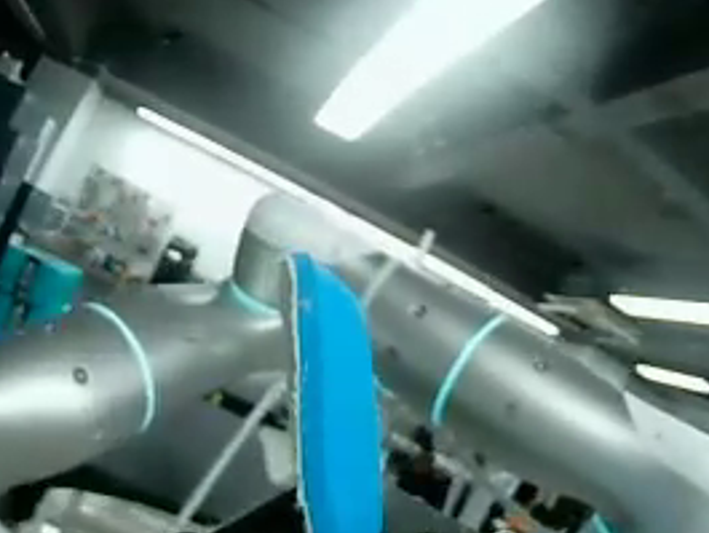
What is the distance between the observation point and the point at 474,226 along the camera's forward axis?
192.43 inches

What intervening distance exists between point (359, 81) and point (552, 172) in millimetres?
1558

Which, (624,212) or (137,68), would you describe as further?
(137,68)

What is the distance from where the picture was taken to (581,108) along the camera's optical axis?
261.4cm

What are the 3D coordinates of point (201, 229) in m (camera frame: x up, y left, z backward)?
(0.327, 1.308, -4.746)

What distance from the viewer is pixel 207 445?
1874 millimetres

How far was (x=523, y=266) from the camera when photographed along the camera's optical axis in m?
4.991

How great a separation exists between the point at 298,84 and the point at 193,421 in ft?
9.144

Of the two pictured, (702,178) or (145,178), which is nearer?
(702,178)

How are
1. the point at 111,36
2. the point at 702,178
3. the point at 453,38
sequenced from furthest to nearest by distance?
the point at 111,36 > the point at 702,178 > the point at 453,38

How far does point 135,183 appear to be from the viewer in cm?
467.3

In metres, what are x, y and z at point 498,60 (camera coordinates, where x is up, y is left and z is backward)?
(1.117, -0.781, -2.856)

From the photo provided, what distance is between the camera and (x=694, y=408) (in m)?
4.978

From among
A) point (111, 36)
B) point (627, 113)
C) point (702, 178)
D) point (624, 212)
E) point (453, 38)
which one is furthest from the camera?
point (111, 36)

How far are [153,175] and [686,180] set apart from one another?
4.163 m

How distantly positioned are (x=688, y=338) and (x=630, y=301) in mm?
936

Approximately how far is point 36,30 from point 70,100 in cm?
95.2

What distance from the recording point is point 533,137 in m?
3.104

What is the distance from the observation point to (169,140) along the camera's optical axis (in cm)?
482.2

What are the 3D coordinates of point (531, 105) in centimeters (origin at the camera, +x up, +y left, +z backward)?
(92.9, -101.6, -306.5)

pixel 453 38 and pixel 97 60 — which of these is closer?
pixel 453 38

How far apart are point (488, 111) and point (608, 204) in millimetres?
1115

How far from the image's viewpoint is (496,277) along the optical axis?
4.947 metres
